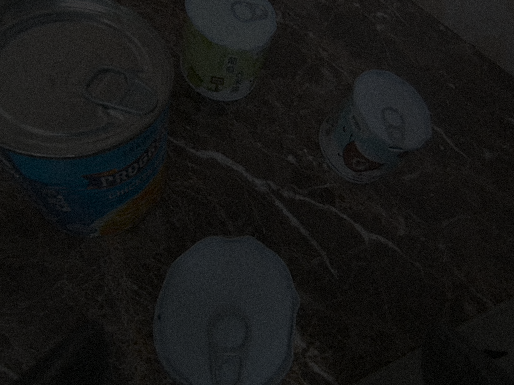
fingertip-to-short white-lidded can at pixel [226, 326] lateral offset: 1.6 centimetres left.
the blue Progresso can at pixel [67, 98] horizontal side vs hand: Left.
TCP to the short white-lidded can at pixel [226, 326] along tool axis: 4.6 centimetres.
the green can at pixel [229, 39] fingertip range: 20.5 centimetres.
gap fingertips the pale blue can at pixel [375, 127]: 19.5 centimetres.
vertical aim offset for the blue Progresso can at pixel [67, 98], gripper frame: 4.9 centimetres up.
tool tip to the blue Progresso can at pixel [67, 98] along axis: 7.1 centimetres.
